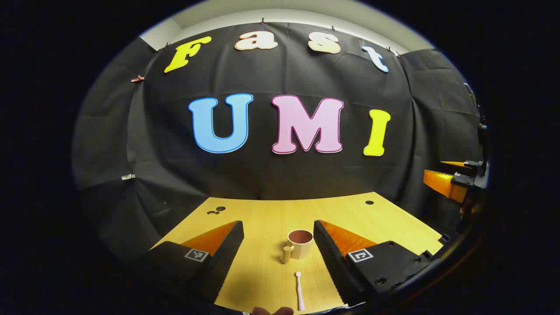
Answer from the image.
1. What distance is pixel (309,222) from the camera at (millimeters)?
approximately 545 millimeters
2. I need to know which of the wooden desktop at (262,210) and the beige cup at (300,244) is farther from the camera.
the wooden desktop
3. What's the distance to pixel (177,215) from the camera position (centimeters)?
approximately 63.6 centimeters
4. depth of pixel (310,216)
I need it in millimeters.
approximately 588 millimeters
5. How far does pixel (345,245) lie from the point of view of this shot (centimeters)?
approximately 8.7 centimeters
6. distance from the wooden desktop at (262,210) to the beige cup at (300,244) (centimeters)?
approximately 37.1 centimeters
